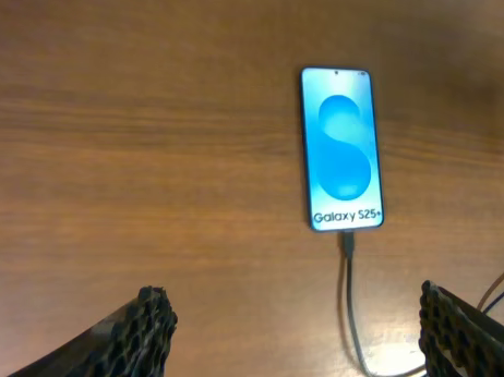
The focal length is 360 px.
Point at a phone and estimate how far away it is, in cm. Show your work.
Pixel: (344, 174)
Edge pixels: (337, 69), (347, 229)
Span in pixels = √((347 − 337)² + (229 − 69)²) = 160 px
Actual span ≈ 15.7 cm
Distance = focal length × actual span ÷ span in pixels = 360 × 15.7 ÷ 160 = 35.3 cm
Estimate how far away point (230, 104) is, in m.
0.32
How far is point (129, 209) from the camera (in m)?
0.29
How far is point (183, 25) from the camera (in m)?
0.32
